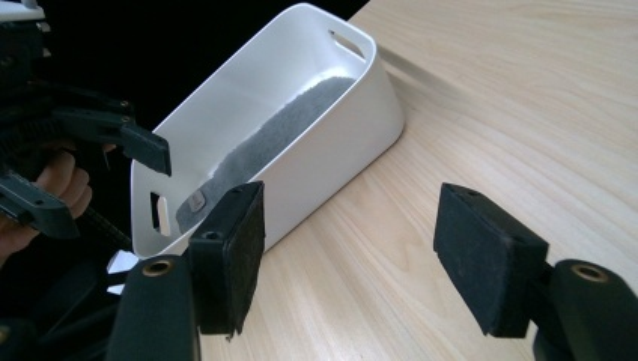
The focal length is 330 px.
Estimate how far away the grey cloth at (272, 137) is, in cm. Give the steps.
Physical size ≈ 21.9 cm
Endpoints: (177, 219), (344, 76)
Size in pixels = √((344 − 177)² + (219 − 76)²) = 220 px
Distance from the camera = focal length × physical size / size in pixels = 330 × 21.9 / 220 = 32.8 cm
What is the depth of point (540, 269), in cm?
6.9
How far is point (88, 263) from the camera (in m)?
0.43
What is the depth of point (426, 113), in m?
0.32
